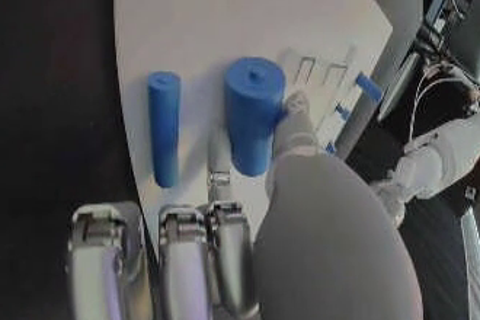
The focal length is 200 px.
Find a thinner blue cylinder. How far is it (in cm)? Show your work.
Pixel: (165, 128)
Opposite edges: (164, 72), (164, 186)
Size in the image = 186 - 72 = 114 px
Physical size ≈ 4.8 cm
Depth = focal length * physical size / size in the image = 200 * 4.8 / 114 = 8.4 cm
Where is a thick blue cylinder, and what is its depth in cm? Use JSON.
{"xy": [253, 112], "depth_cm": 10.5}
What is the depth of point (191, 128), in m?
0.115
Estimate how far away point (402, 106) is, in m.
2.084
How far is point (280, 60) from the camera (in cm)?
13.1
